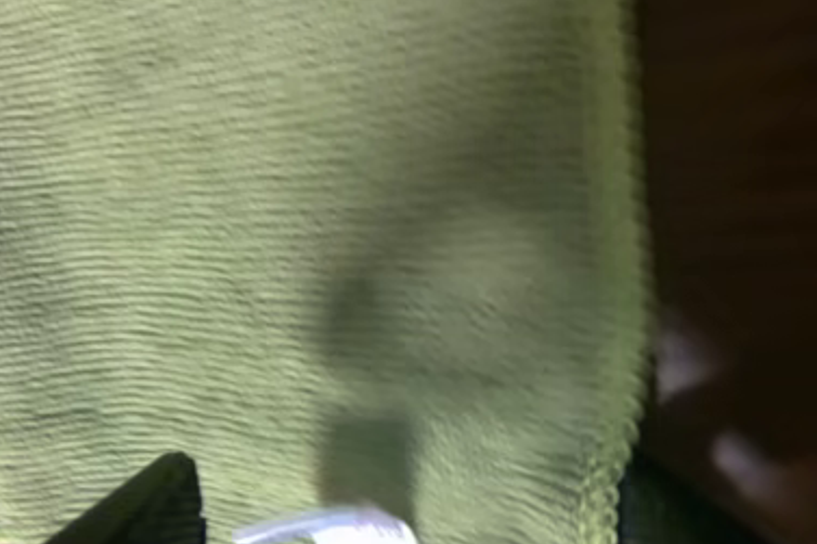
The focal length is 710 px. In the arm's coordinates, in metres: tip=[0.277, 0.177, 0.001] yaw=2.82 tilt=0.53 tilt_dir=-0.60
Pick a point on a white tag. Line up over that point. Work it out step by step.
White tag: pixel (365, 540)
Going straight down, the gripper lands at: (436, 463)
Offset right in the picture ~ -0.014 m
Offset up in the picture ~ -0.019 m
Picture right, in the arm's axes = (cos(yaw), sin(yaw)) = (cos(2.82), sin(2.82)) = (-0.949, 0.316)
Picture up, in the arm's axes = (-sin(yaw), cos(yaw)) = (-0.316, -0.949)
Move = offset right * picture right + offset up * picture up = -0.014 * (-0.949, 0.316) + (-0.019) * (-0.316, -0.949) = (0.019, 0.014) m
New position = tip + move = (0.277, 0.177) + (0.019, 0.014) = (0.296, 0.191) m
Length of the move = sqrt(0.019**2 + 0.014**2) = 0.024 m
Lined up already (within 0.02 m)? 0.024 >= 0.02, so no
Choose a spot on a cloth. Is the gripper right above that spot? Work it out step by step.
Cloth: pixel (172, 120)
Going straight down, the gripper lands at: (436, 463)
Offset right in the picture ~ -0.052 m
Offset up in the picture ~ 0.048 m
Picture right, in the arm's axes = (cos(yaw), sin(yaw)) = (cos(2.82), sin(2.82)) = (-0.949, 0.316)
Picture up, in the arm's axes = (-sin(yaw), cos(yaw)) = (-0.316, -0.949)
Move = offset right * picture right + offset up * picture up = -0.052 * (-0.949, 0.316) + 0.048 * (-0.316, -0.949) = (0.034, -0.062) m
New position = tip + move = (0.277, 0.177) + (0.034, -0.062) = (0.311, 0.115) m
Length of the move = sqrt(0.034**2 + (-0.062)**2) = 0.071 m
Lined up (within 0.02 m)? 0.071 >= 0.02, so no
